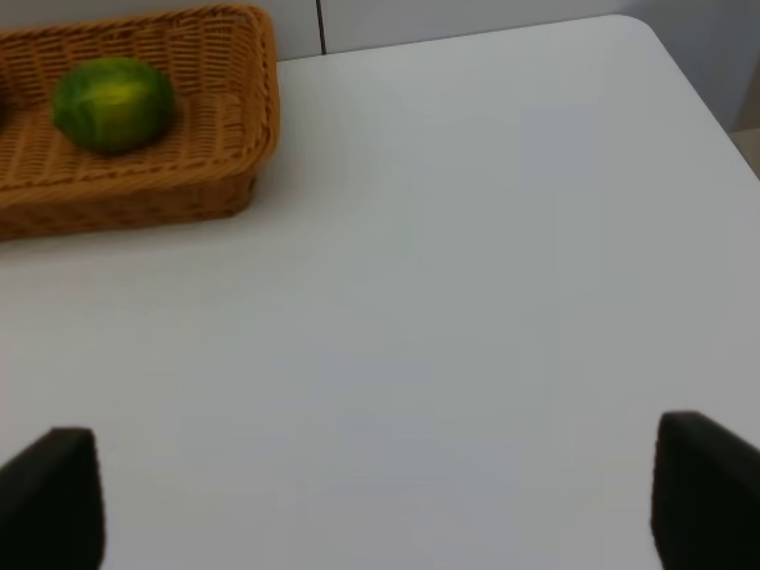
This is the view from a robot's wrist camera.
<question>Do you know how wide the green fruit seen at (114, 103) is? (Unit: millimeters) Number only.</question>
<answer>81</answer>
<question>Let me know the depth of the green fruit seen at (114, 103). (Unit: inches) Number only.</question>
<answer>21</answer>
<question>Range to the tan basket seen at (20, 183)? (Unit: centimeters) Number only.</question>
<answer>50</answer>
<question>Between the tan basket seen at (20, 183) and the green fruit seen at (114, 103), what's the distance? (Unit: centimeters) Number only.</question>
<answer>9</answer>
